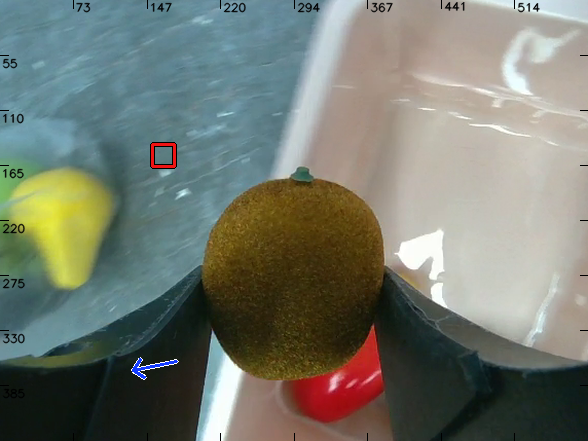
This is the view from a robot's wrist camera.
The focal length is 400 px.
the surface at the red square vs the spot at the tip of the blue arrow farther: The surface at the red square
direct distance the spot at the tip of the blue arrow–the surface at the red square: 30.2 cm
